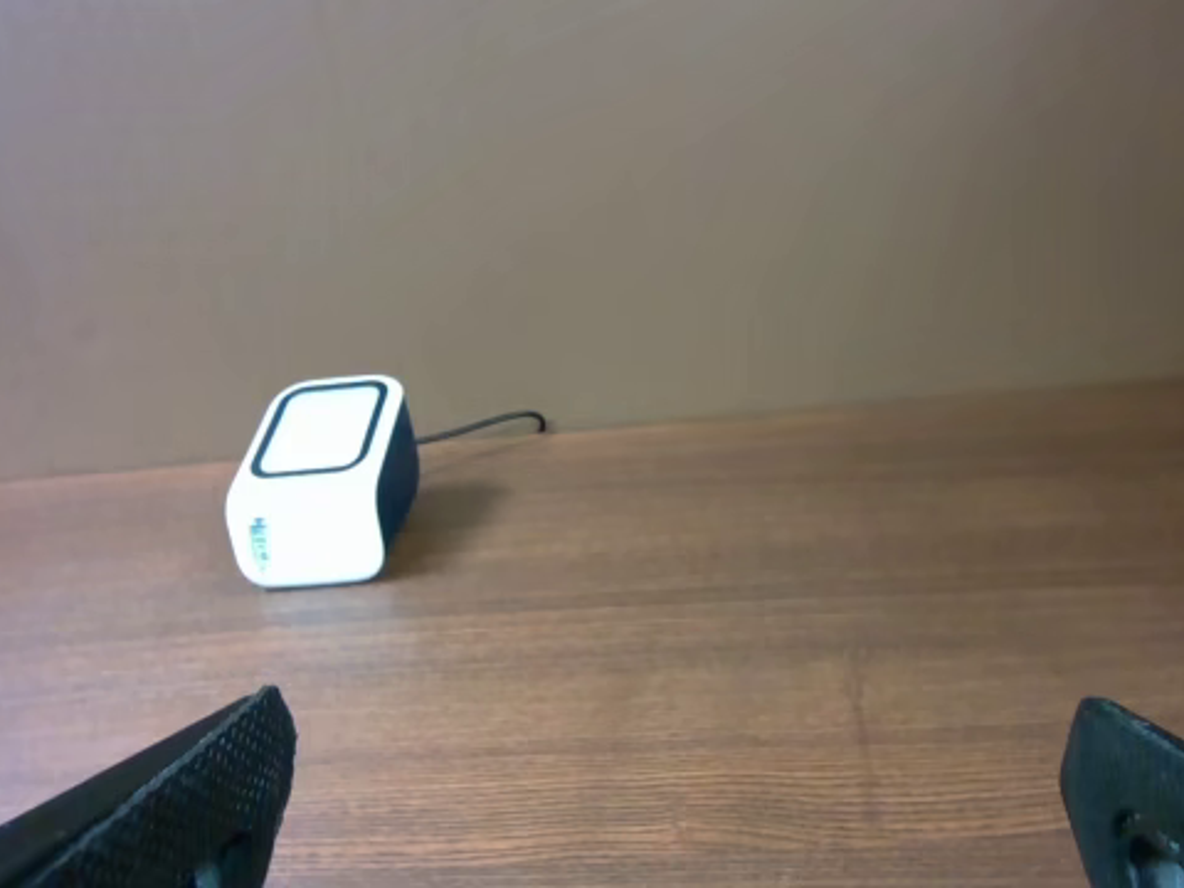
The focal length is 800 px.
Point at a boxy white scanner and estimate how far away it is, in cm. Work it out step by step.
Position in the image: (321, 494)
Endpoints: (231, 488), (418, 474)
Apparent size = √((418 - 231)² + (488 - 474)²) = 188 px
True size ≈ 10.9 cm
Depth = focal length × true size / apparent size = 800 × 10.9 / 188 = 46.4 cm
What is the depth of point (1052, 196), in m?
0.562
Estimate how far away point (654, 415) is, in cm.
64.3
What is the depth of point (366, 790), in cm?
33.1
